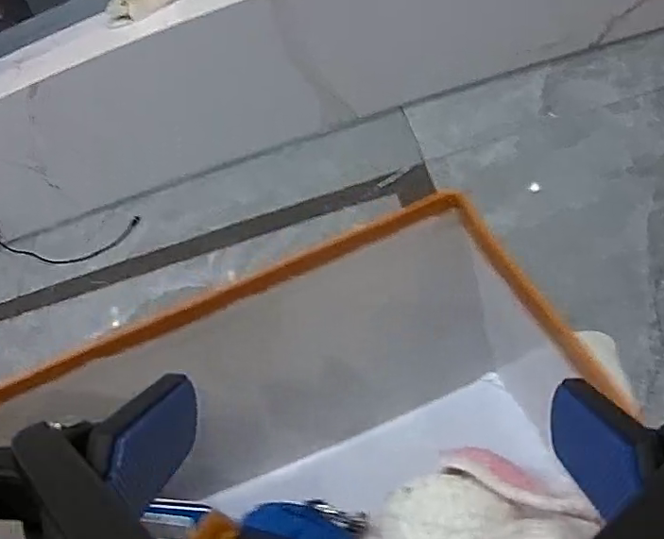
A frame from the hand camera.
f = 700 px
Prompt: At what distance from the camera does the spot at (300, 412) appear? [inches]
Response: roughly 12.2 in

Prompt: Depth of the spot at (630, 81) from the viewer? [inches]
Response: roughly 45.5 in

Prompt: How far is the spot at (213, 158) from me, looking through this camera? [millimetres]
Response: roughly 1325 mm

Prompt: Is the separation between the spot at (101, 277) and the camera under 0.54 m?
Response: no

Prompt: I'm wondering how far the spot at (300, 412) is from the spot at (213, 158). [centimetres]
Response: roughly 107.2 cm

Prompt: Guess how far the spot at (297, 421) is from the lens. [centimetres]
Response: roughly 31.3 cm

